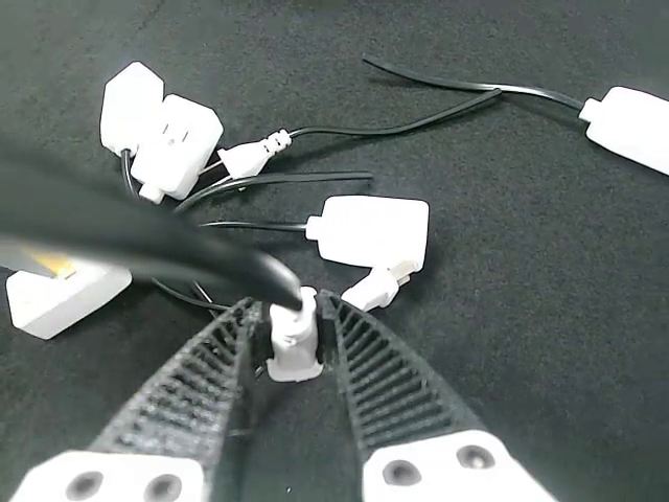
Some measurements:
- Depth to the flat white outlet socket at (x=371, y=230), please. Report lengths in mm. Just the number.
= 211
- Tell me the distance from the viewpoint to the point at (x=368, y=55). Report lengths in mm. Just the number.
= 299
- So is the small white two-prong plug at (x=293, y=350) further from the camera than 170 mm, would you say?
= no
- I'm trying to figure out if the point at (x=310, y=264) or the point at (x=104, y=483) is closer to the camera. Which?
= point at (x=104, y=483)
